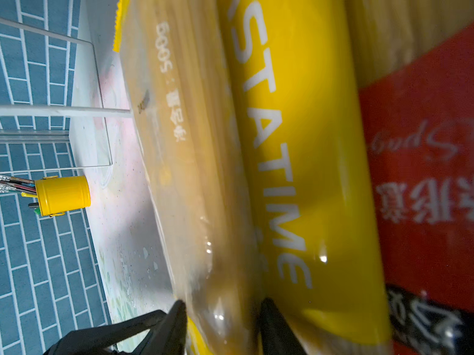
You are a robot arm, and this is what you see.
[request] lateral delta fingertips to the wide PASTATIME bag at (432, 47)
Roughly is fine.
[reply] 6 cm right
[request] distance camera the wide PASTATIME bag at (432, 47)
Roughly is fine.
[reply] 5 cm
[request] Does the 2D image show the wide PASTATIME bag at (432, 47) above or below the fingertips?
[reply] above
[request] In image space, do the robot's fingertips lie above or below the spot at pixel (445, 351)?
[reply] above
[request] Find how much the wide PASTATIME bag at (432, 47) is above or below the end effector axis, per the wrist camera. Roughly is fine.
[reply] 9 cm up
